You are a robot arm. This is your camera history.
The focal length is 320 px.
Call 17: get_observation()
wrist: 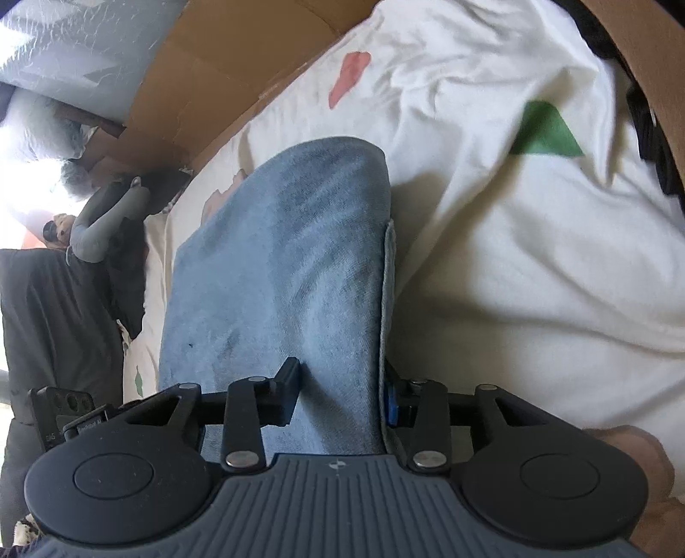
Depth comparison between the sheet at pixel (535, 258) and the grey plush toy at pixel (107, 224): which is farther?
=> grey plush toy
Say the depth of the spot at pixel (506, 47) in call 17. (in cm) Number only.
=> 14.9
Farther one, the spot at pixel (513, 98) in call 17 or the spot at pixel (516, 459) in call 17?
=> spot at pixel (513, 98) in call 17
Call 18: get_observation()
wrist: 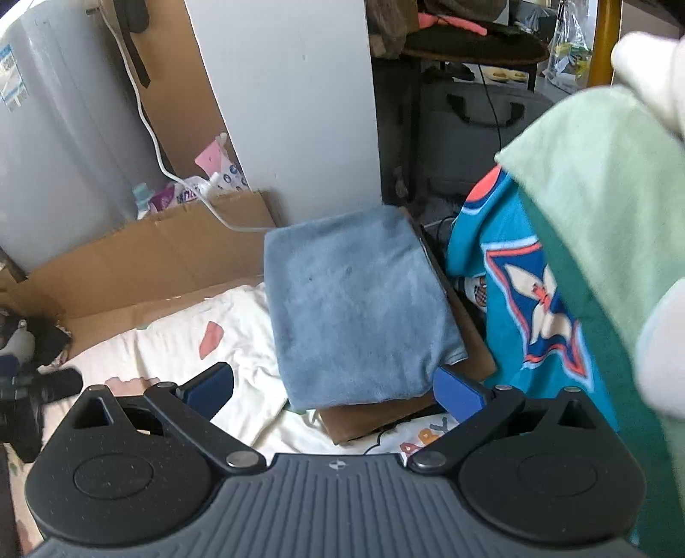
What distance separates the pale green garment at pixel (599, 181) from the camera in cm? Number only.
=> 17.9
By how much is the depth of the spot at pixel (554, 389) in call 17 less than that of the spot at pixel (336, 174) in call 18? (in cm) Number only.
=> 41.8
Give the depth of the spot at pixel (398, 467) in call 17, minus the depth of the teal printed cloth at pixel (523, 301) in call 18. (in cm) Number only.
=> -28.8
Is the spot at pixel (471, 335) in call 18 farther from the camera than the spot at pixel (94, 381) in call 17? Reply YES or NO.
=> NO.
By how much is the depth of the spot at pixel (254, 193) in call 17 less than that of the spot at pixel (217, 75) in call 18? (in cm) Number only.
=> 17.3
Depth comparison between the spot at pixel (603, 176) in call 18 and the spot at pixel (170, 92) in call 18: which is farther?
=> spot at pixel (170, 92) in call 18
